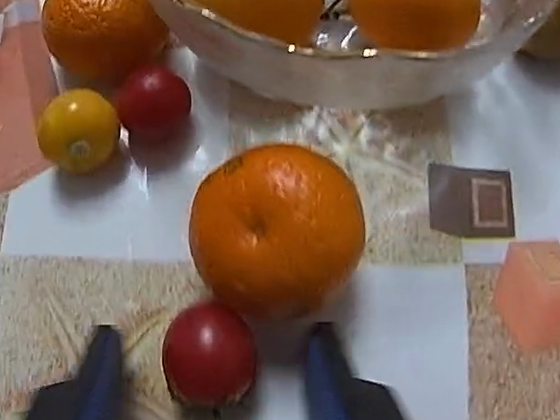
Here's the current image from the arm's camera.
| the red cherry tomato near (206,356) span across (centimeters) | 2 |
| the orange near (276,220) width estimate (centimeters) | 4 |
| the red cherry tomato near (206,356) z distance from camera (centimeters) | 11 |
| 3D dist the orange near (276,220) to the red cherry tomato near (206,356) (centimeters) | 3 |
